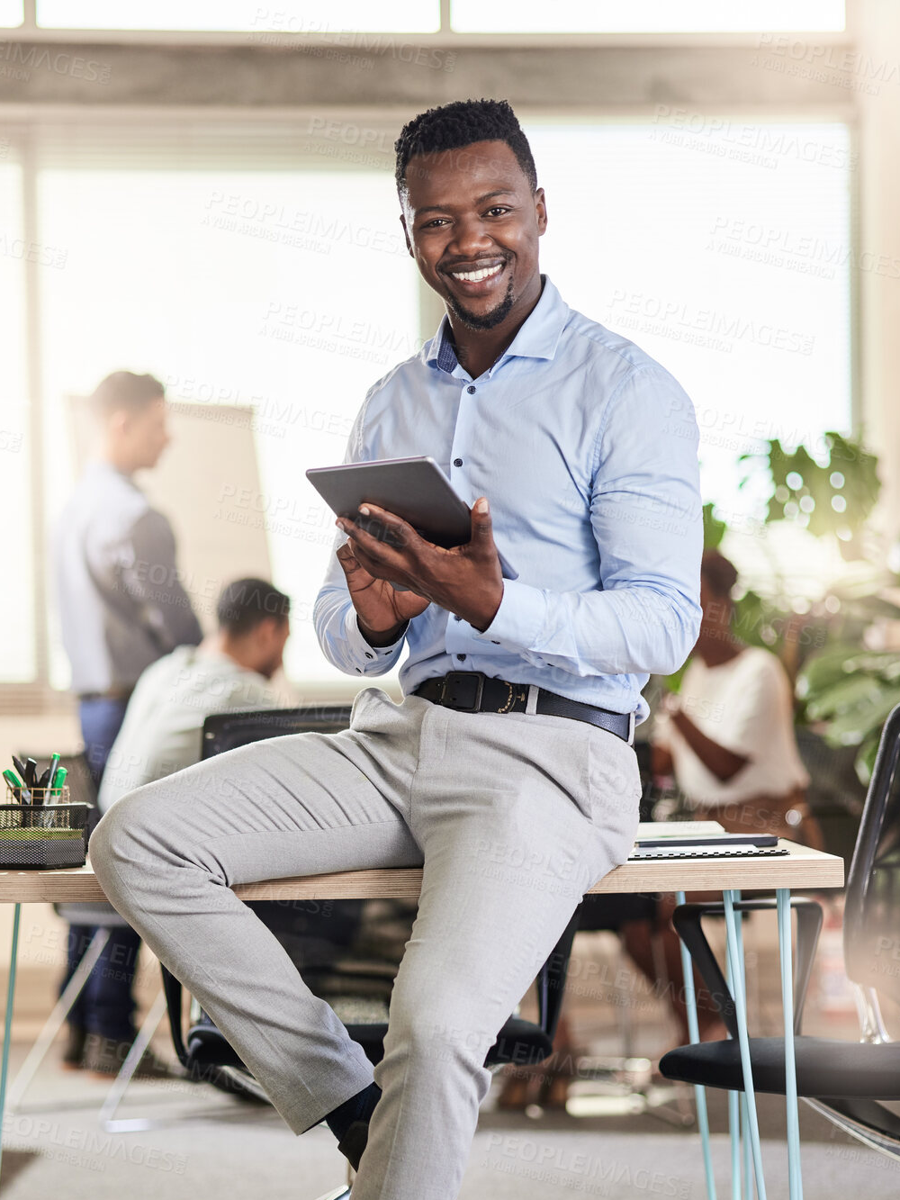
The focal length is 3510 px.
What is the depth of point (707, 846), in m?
4.613
